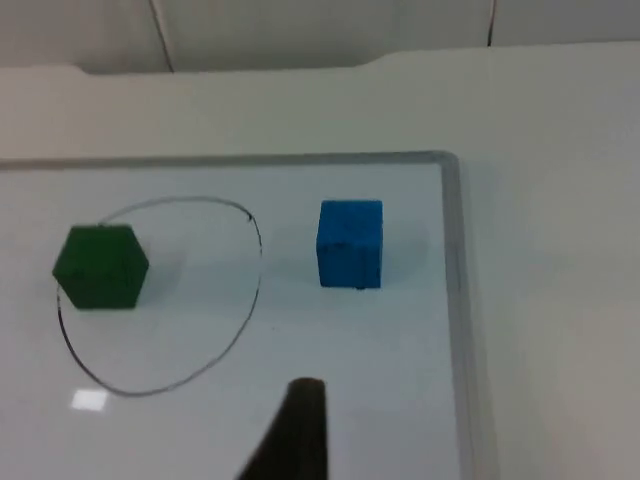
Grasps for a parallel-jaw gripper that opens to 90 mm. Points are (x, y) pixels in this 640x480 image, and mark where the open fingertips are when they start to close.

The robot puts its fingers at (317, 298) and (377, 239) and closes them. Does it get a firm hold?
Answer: No

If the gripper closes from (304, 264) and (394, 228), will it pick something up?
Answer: Yes

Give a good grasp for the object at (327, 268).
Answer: [[309, 247], [395, 249]]

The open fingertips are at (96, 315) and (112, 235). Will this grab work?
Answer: Yes

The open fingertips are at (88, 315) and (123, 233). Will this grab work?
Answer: Yes

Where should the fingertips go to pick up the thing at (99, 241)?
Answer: [[62, 309], [152, 244]]

